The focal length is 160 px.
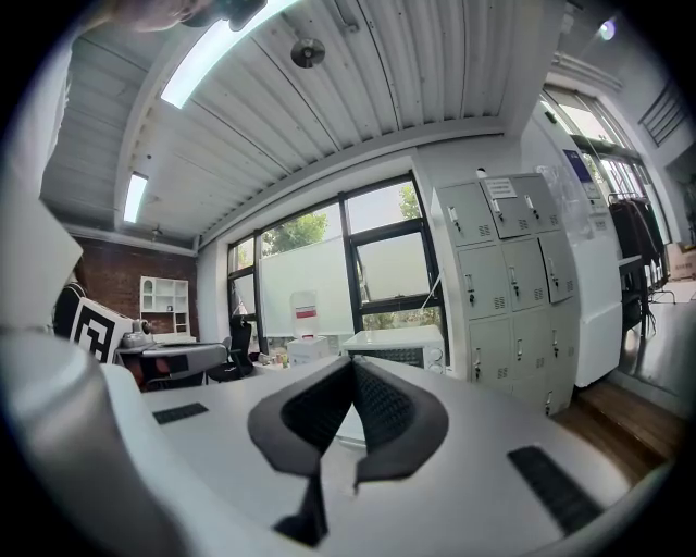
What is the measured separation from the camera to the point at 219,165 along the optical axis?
61.51 inches

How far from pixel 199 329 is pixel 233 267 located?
1.741 metres

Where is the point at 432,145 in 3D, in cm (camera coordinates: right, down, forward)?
(91.7, -147.3, 144.7)

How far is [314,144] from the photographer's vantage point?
5.356 feet

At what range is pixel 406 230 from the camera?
5.794 feet

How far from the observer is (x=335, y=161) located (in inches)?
69.76

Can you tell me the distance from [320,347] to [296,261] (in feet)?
4.579

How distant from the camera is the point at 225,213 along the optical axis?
2.623 metres

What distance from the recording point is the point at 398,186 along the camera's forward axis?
1.927m

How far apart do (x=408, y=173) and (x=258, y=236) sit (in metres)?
2.692

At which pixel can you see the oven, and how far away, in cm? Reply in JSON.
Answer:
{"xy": [401, 350], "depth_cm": 62.2}

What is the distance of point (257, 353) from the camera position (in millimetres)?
2393

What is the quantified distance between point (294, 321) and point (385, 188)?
1937 millimetres

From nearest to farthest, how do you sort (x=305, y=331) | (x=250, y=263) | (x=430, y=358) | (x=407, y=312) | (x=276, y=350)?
(x=430, y=358) < (x=305, y=331) < (x=407, y=312) < (x=276, y=350) < (x=250, y=263)

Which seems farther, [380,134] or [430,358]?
[380,134]

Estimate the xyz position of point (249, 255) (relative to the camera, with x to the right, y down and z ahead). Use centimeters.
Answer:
(-196.0, -41.9, 291.0)

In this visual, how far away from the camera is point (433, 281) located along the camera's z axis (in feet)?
5.158

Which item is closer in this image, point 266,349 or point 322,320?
point 322,320
